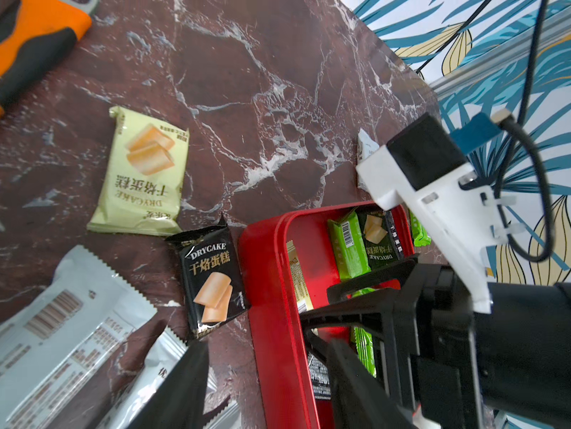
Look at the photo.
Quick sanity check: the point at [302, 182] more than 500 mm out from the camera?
No

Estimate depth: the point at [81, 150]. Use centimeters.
14 cm

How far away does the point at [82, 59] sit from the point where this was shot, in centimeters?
15 cm

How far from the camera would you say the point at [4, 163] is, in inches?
5 in

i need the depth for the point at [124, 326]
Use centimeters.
13 cm

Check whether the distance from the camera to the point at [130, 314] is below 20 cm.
Yes

